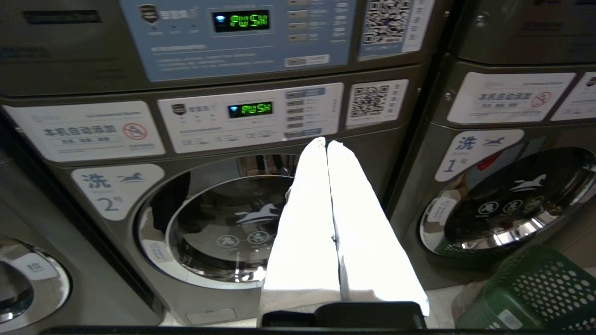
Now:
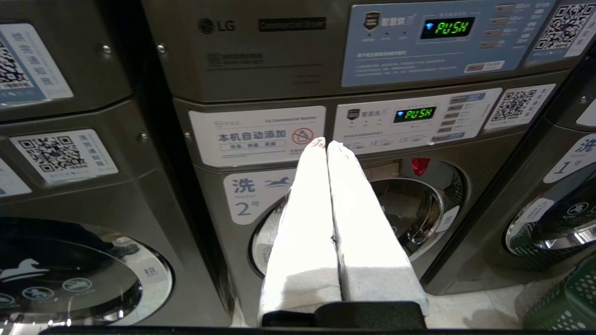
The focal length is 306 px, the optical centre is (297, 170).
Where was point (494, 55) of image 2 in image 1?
[312, 48]
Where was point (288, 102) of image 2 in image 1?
[101, 96]
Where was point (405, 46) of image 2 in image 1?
[202, 40]
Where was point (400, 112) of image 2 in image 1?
[233, 107]
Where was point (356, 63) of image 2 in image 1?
[154, 57]
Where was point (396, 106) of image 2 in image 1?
[224, 101]
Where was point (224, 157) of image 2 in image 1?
[60, 152]
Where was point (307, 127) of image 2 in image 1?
[135, 122]
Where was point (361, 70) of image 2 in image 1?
[164, 64]
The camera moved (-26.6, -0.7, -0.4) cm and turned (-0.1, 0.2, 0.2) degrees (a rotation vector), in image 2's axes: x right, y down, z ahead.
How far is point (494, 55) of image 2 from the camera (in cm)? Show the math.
Same point in image 1: (312, 48)
Lens distortion: small
Corrected for the turn = (312, 48) rotated by (0.1, -0.2, -0.2) degrees = (311, 47)
Shift in x = 311 - 494 = -183 px
Pixels from centre = 311 - 297 = 14 px
Depth = (focal length * move right - pixels from centre * move ahead) / shift = (306 * (-26.6) - 14 * (-0.4)) / (-183) = (-8139.6 - (-5.6)) / (-183) = -8134 / (-183) = 44.4 cm
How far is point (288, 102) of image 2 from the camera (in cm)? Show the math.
Same point in image 1: (101, 96)
Lens distortion: small
Corrected for the turn = (101, 96) rotated by (0.1, -0.2, -0.2) degrees = (99, 96)
Shift in x = 99 - 288 = -189 px
Pixels from centre = 99 - 297 = -198 px
Depth = (focal length * move right - pixels from centre * move ahead) / shift = (306 * (-26.6) - (-198) * (-0.4)) / (-189) = (-8139.6 - 79.2) / (-189) = -8218.8 / (-189) = 43.5 cm
